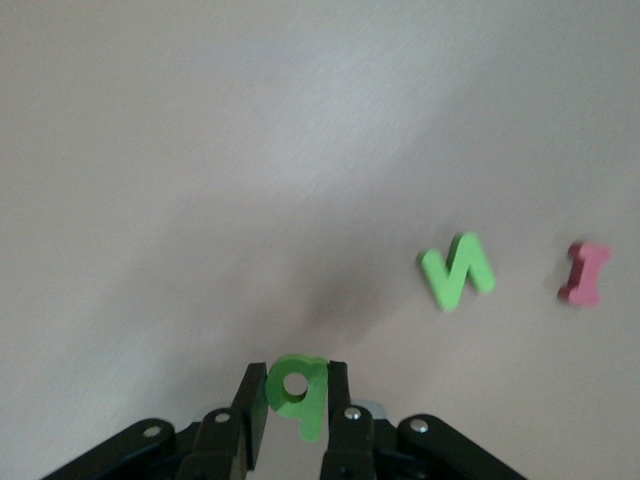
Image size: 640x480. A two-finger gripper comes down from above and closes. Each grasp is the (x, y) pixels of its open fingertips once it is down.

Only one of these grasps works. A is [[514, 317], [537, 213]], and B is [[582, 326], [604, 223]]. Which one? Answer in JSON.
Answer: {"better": "B", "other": "misses"}

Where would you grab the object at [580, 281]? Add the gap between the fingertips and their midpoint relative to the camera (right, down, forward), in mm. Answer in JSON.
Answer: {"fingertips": [[554, 309], [608, 237]], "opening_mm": 47, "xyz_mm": [136, 17, 202]}

